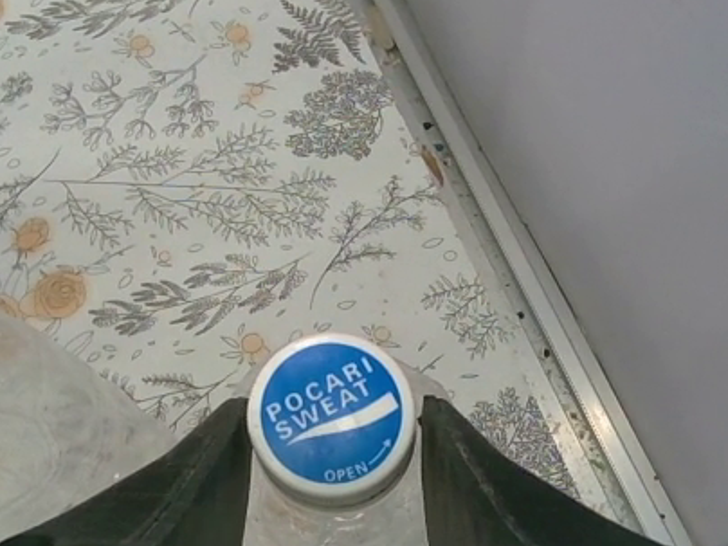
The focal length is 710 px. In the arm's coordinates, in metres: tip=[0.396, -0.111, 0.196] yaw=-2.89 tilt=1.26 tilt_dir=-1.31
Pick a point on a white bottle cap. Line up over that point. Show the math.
White bottle cap: pixel (332, 399)
Going straight down, the gripper lands at: (336, 416)
Gap right in the image ≈ 0.001 m
Gap up in the image ≈ -0.005 m (measured parallel to the ground, though from here the point appears above the landing spot)
Image right, in the arm's axes = (cos(yaw), sin(yaw)) = (cos(-2.89), sin(-2.89)) = (-0.969, -0.249)
Image up, in the arm's axes = (-sin(yaw), cos(yaw)) = (0.249, -0.969)
Move = gap right · image right + gap up · image up = 0.001 · (-0.969, -0.249) + (-0.005) · (0.249, -0.969) = (-0.002, 0.005) m
Target = tip + move = (0.396, -0.111) + (-0.002, 0.005) = (0.394, -0.106) m
Distance to move = √((-0.002)² + 0.005²) = 0.005 m
Lined up before moving (within 0.02 m)? 0.005 < 0.02, so yes
